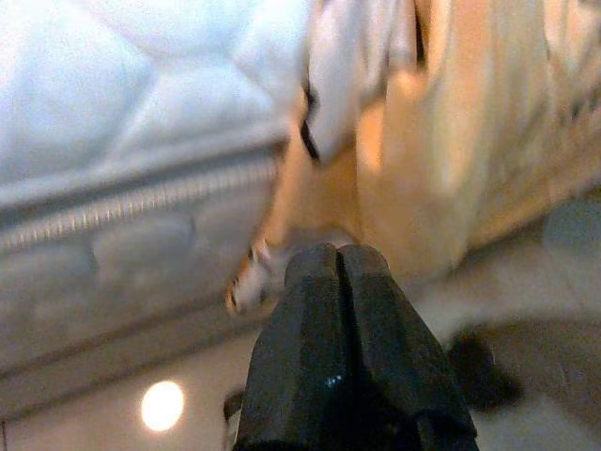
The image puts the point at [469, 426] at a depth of 0.060 m.
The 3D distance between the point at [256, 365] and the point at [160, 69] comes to 0.187 m.
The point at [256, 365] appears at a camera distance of 0.063 m.
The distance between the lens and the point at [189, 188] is 0.250 m.
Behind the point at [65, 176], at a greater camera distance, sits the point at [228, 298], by 0.239 m.
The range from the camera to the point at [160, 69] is 0.201 m.
